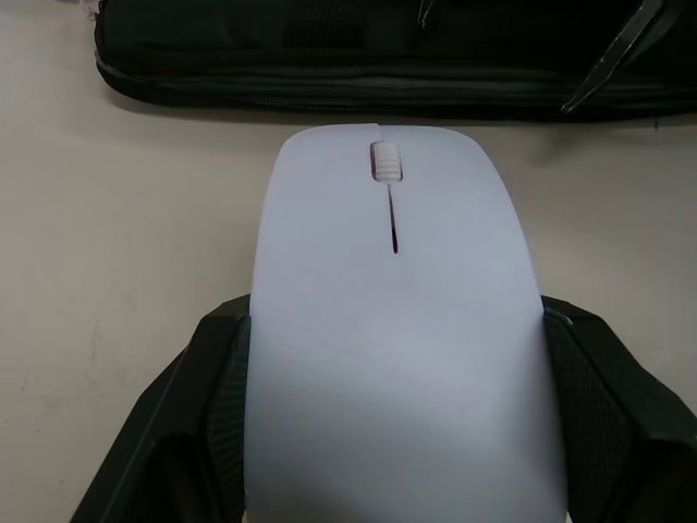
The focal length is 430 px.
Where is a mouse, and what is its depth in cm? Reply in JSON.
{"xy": [400, 408], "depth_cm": 6.9}
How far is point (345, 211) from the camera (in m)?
0.09
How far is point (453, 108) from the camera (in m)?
0.20
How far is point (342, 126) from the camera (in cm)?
11.5
